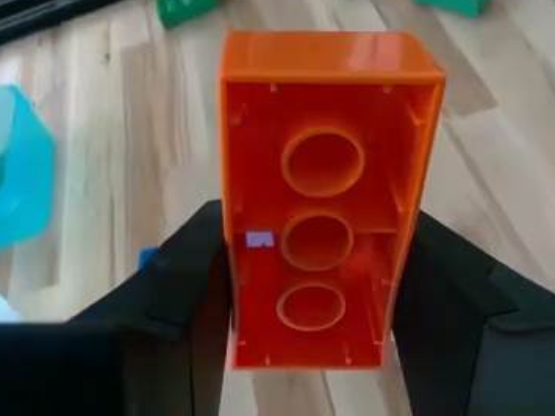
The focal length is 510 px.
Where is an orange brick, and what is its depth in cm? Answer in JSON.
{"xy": [329, 205], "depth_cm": 8.6}
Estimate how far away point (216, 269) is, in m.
0.080
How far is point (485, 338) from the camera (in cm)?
6.2
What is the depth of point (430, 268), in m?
0.076
